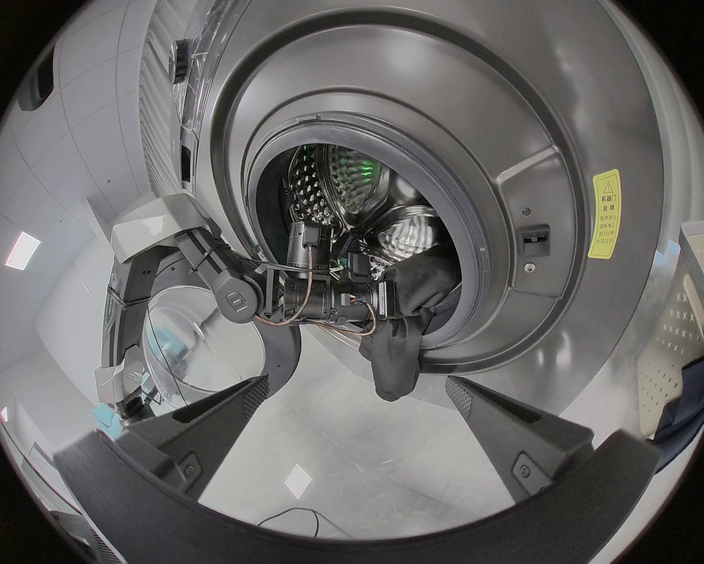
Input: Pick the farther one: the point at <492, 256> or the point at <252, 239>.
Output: point at <252, 239>
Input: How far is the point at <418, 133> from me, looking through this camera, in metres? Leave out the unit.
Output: 0.092
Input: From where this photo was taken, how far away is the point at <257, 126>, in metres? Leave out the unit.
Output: 0.140
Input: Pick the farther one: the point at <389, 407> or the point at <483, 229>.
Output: point at <389, 407>
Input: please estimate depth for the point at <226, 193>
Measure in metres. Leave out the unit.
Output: 0.251
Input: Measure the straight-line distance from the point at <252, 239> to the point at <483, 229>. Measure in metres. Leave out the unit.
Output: 0.349
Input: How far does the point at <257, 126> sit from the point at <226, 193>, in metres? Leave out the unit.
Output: 0.155
